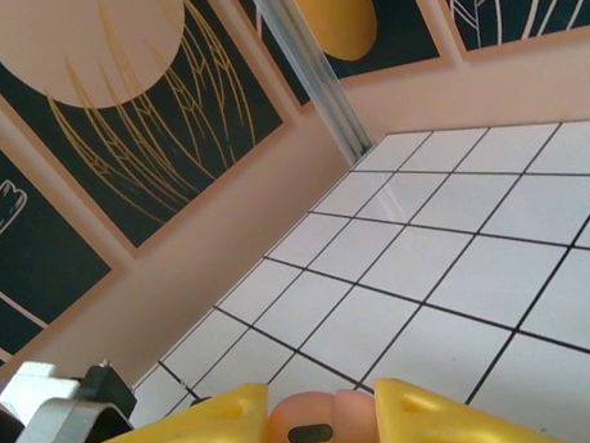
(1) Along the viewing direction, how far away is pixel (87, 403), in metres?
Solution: approximately 0.156 m
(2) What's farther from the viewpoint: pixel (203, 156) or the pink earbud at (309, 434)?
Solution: pixel (203, 156)
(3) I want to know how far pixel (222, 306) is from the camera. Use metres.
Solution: approximately 0.691 m
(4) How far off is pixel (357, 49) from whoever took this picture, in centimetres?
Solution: approximately 76.0 cm
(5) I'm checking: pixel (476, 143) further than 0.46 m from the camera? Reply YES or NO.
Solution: YES
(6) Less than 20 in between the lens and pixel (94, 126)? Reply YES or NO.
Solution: NO
